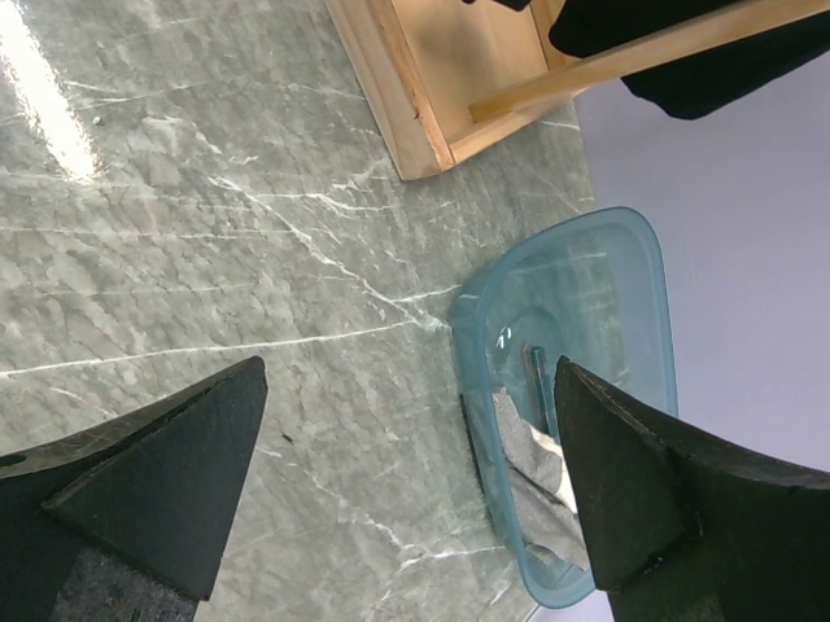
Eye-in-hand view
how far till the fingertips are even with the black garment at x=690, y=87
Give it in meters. About 0.305 meters.
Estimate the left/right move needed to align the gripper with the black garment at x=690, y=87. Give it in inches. 8.3 inches to the right.
